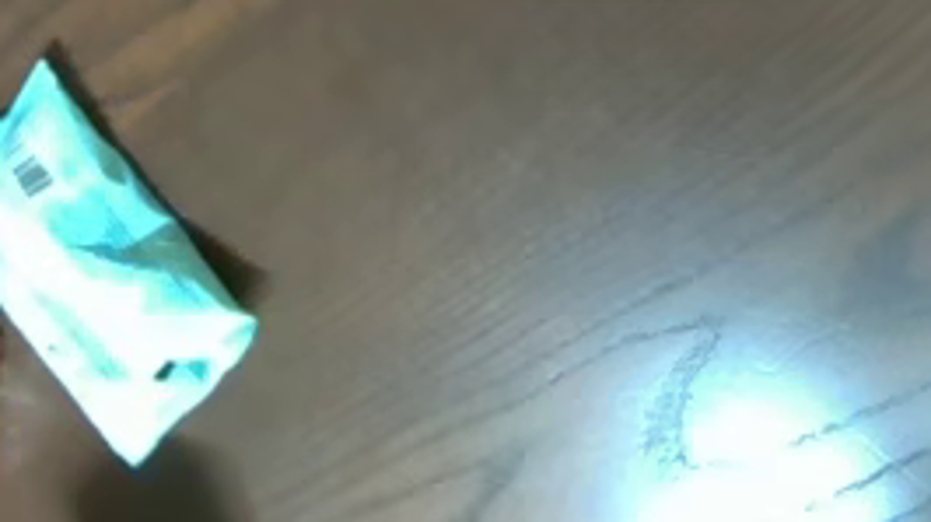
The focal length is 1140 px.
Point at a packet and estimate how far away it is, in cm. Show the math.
Pixel: (85, 261)
Endpoints: (16, 321), (161, 206)
Size in pixels = √((161 − 16)² + (321 − 206)²) = 185 px
Physical size ≈ 7.1 cm
Distance = focal length × physical size ÷ size in pixels = 1140 × 7.1 ÷ 185 = 43.8 cm
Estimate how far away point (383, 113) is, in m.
0.403
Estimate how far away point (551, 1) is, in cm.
38.5
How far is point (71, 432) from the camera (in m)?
0.450
